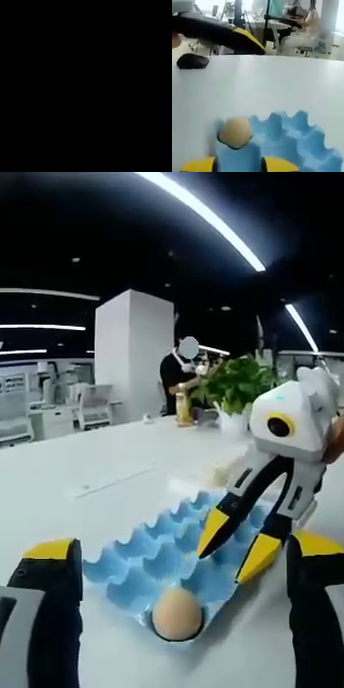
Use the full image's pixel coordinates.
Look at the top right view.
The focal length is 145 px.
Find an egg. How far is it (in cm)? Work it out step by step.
Pixel: (236, 132)
Edge pixels: (217, 133), (250, 133)
Apparent size = 250 - 217 = 33 px
Actual size ~ 3.8 cm
Depth = focal length * actual size / apparent size = 145 * 3.8 / 33 = 16.7 cm
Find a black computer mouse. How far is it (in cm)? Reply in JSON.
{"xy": [192, 61], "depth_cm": 39.4}
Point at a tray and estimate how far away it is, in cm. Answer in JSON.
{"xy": [307, 140], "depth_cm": 17.5}
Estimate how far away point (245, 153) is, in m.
0.153
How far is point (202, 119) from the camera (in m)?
0.234
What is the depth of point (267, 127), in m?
0.198
